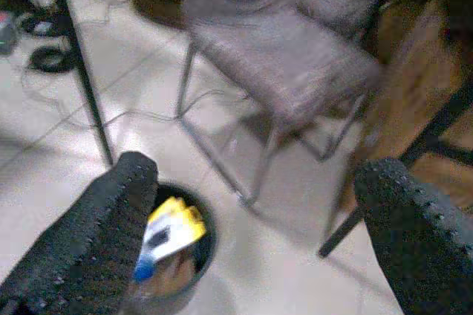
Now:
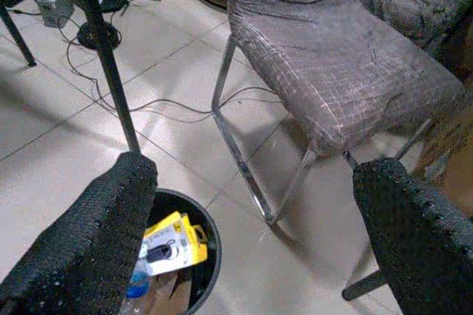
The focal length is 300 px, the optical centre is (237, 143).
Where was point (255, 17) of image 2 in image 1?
[211, 26]
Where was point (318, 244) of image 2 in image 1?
[290, 217]
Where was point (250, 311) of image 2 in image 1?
[244, 282]
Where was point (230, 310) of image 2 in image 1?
[226, 285]
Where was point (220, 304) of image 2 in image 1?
[216, 281]
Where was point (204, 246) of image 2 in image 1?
[201, 224]
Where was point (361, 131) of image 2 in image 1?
[312, 108]
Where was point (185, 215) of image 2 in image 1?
[180, 199]
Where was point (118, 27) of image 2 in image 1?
hidden
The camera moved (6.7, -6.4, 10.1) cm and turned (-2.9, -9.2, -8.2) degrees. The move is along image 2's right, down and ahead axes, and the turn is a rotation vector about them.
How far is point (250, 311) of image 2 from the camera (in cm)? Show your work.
Same point in image 1: (244, 282)
Lens distortion: small
Without the rotation = (244, 282) rotated by (2.9, 9.2, 8.2) degrees = (273, 268)
Parallax in y = 268 - 311 = -43 px
Pixels from centre = 268 - 143 = 125 px
Depth = (focal length * move down - pixels from centre * move ahead) / parallax = (300 * (-6.4) - 125 * 10.1) / (-43) = (-1920 - 1262.5) / (-43) = -3182.5 / (-43) = 74.0 cm
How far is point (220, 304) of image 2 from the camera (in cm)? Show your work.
Same point in image 1: (216, 281)
Lens distortion: small
Without the rotation = (216, 281) rotated by (2.9, 9.2, 8.2) degrees = (246, 262)
Parallax in y = 262 - 304 = -42 px
Pixels from centre = 262 - 143 = 119 px
Depth = (focal length * move down - pixels from centre * move ahead) / parallax = (300 * (-6.4) - 119 * 10.1) / (-42) = (-1920 - 1201.9) / (-42) = -3121.9 / (-42) = 74.3 cm
